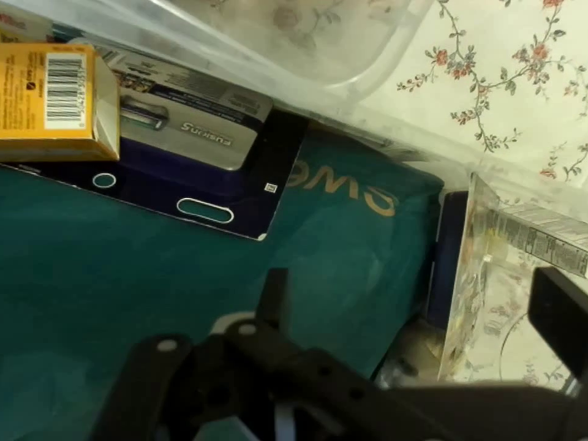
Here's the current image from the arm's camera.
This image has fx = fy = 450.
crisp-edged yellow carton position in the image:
(15, 105)
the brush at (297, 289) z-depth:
not in view
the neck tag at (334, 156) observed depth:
no neck tag in view
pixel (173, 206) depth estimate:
26.4 cm
